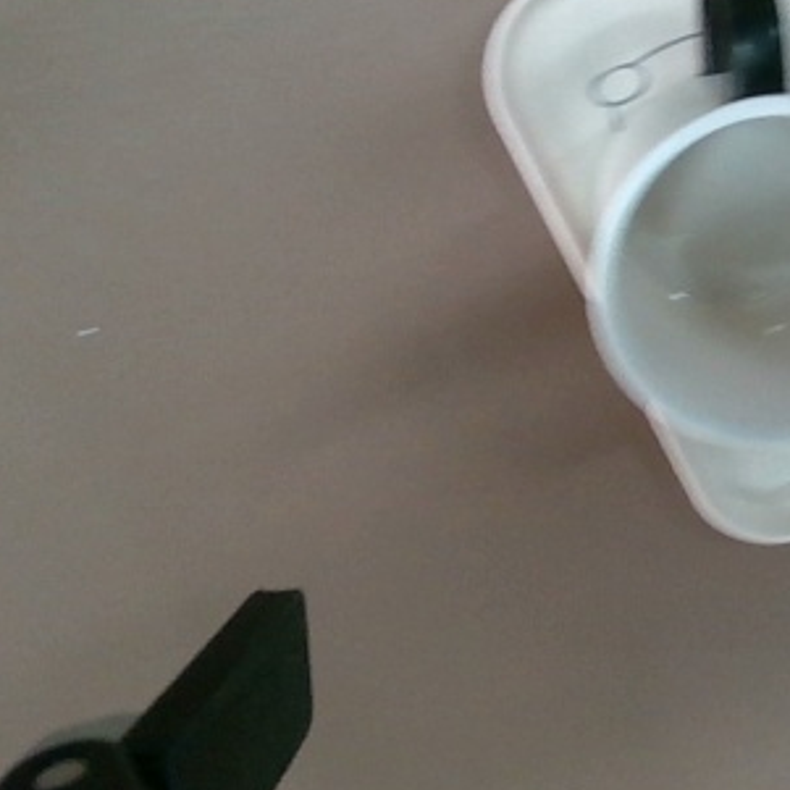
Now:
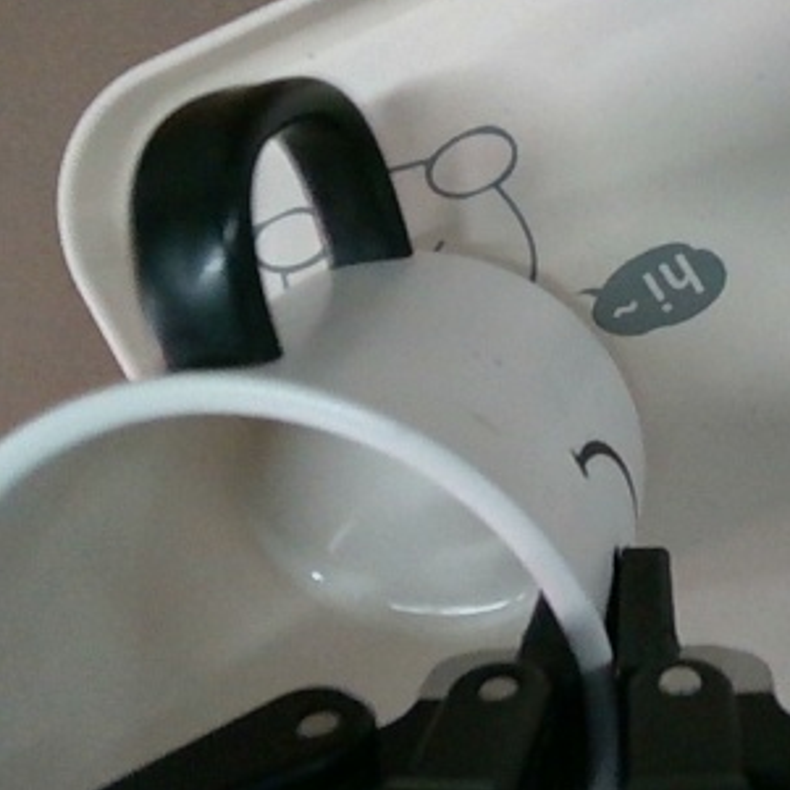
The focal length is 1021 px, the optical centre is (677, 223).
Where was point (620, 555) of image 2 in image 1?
on the gripper
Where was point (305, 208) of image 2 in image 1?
[653, 52]
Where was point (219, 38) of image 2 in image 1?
out of view
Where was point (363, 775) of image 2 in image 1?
on the gripper
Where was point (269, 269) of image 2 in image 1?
[627, 90]
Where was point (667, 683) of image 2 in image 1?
on the gripper
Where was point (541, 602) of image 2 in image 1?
on the gripper
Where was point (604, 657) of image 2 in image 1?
on the gripper
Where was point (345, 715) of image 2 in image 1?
on the gripper
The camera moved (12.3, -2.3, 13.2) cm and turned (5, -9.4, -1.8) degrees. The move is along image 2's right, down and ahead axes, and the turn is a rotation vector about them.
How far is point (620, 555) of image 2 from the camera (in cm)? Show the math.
In image 1: it moves with the camera, so can't triangulate
Estimated depth ≈ 15.8 cm
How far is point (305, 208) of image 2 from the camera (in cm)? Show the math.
In image 1: (653, 52)
Lens distortion: small
Without the rotation = (653, 52) rotated by (-5, 9.4, 1.8) degrees = (825, 143)
Disparity in x = 825 - 305 = 520 px
Pixels from centre = 825 - 677 = 148 px
Depth = (focal length · move right - pixels from centre · move ahead) / disparity = (1021 · 12.3 - 148 · 13.2) / 520 = (12558.3 - 1953.6) / 520 = 10604.7 / 520 = 20.4 cm
